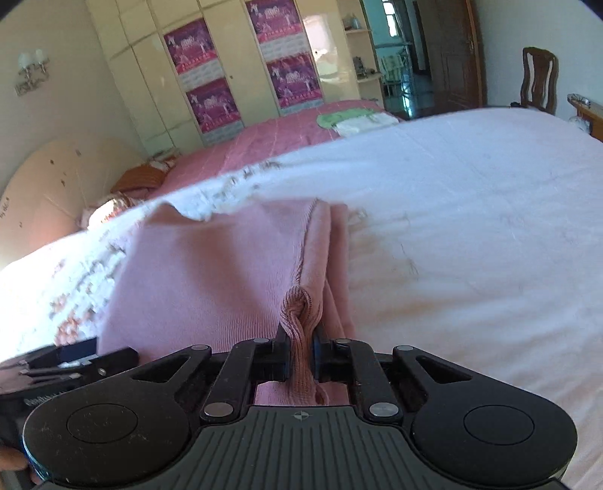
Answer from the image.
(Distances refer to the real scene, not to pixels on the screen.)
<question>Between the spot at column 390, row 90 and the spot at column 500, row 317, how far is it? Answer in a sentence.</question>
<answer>As the crow flies, the spot at column 500, row 317 to the spot at column 390, row 90 is 403 cm.</answer>
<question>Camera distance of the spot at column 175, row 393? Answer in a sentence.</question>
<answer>The spot at column 175, row 393 sits 6 cm from the camera.</answer>
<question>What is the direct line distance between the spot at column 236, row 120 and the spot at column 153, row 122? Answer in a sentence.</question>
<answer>Going straight from the spot at column 236, row 120 to the spot at column 153, row 122 covers 82 cm.</answer>
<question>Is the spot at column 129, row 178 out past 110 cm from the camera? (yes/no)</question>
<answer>Yes</answer>
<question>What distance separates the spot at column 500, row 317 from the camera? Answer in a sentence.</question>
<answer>Along the camera's viewing axis, the spot at column 500, row 317 is 18 cm out.</answer>
